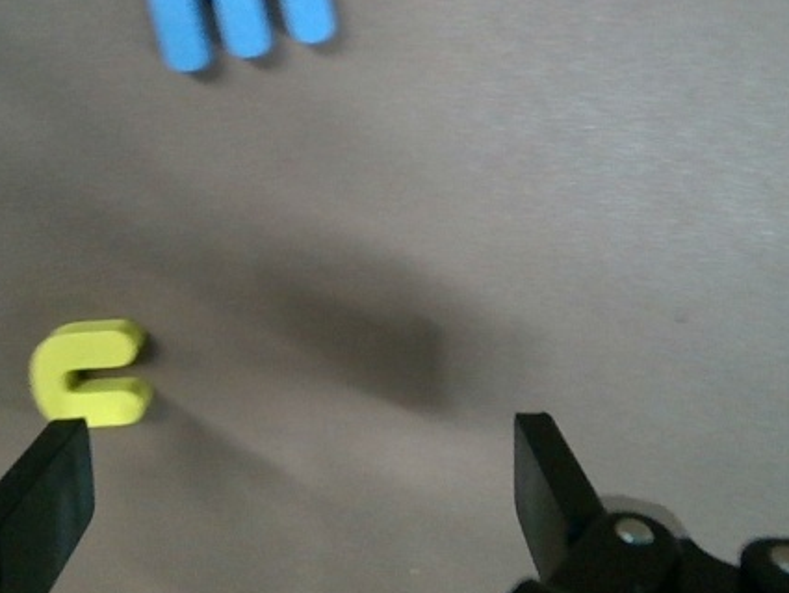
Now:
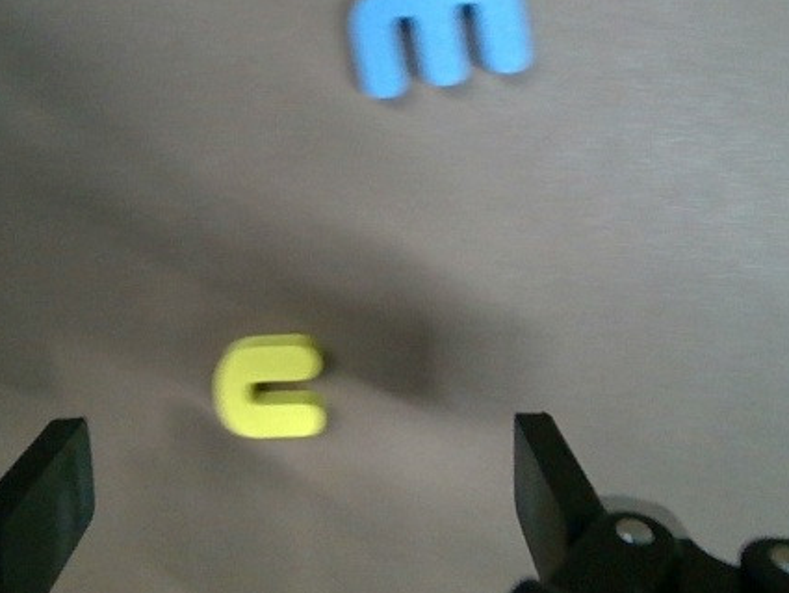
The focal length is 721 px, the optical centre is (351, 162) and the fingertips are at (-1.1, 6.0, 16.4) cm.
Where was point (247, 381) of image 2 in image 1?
[65, 368]
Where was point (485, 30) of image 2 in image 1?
out of view
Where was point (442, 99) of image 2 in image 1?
[252, 71]
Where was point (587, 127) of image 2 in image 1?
[403, 98]
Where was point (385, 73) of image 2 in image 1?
[186, 45]
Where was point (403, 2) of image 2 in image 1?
out of view
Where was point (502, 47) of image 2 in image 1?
[305, 15]
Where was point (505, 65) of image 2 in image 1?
[311, 35]
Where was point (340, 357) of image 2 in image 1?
[176, 344]
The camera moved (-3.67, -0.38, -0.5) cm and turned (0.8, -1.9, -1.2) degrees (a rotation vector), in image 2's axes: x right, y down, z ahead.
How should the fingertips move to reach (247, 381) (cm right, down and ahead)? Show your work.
Same point in image 1: (65, 368)
Lens distortion: small
Without the rotation = (65, 368) rotated by (-0.8, 1.9, 1.2) degrees = (87, 371)
Shift in x = 87 − 247 = -160 px
Pixels from centre = 87 − 351 = -264 px
Depth = (focal length × move right − pixels from centre × move ahead) ÷ shift = (721 × (-3.67) − (-264) × (-0.5)) ÷ (-160) = (-2646.07 − 132) ÷ (-160) = -2778.07 ÷ (-160) = 17.4 cm
Right of the camera = (x − centre x) × depth ÷ focal length = (247 − 351) × 17.4 ÷ 721 = -2.5 cm
Down from the camera = (y − centre y) × depth ÷ focal length = (381 − 162) × 17.4 ÷ 721 = 5.3 cm
Offset = (right, down, depth) − fingertips = (-2.5, 5.3, 17.4) − (-1.1, 6.0, 16.4) = (-1.4, -0.7, 1.0) cm
Between the fingers? maybe
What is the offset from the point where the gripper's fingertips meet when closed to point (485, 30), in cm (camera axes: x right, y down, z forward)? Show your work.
Same point in image 1: out of view, so can't triangulate
Depth ≈ 15.6 cm
Right of the camera = (x − centre x) × depth ÷ focal length = (485 − 351) × 15.6 ÷ 721 = 2.9 cm
Down from the camera = (y − centre y) × depth ÷ focal length = (30 − 162) × 15.6 ÷ 721 = -2.9 cm
Offset = (right, down, depth) − fingertips = (2.9, -2.9, 15.6) − (-1.1, 6.0, 16.4) = (4.0, -8.9, -0.8) cm
Between the fingers? no
